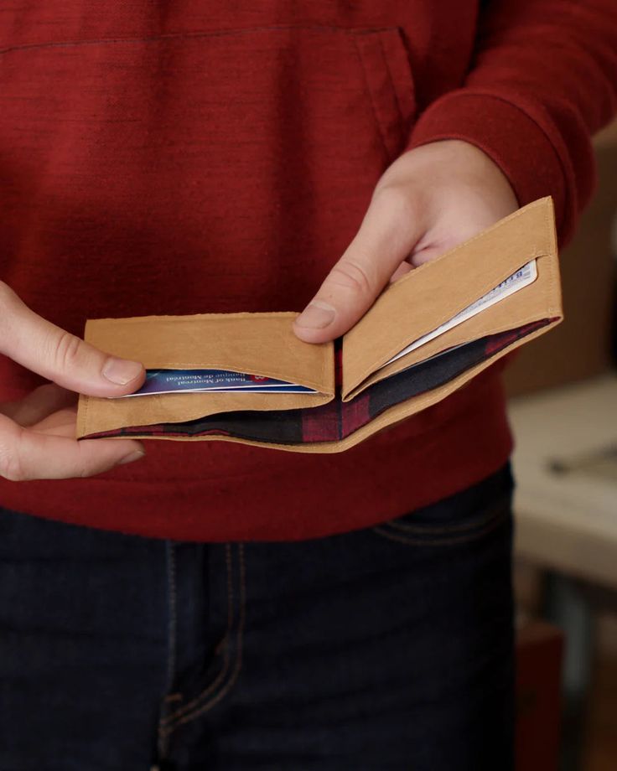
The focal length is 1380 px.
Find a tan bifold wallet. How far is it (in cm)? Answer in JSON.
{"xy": [349, 372], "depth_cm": 55.4}
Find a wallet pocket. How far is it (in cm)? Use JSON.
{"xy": [205, 353], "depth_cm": 55.3}
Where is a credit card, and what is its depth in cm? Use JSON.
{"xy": [212, 383], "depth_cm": 54.9}
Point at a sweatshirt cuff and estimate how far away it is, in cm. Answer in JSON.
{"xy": [502, 145], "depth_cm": 59.6}
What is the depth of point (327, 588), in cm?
65.2
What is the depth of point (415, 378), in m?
0.536
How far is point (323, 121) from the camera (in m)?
0.599
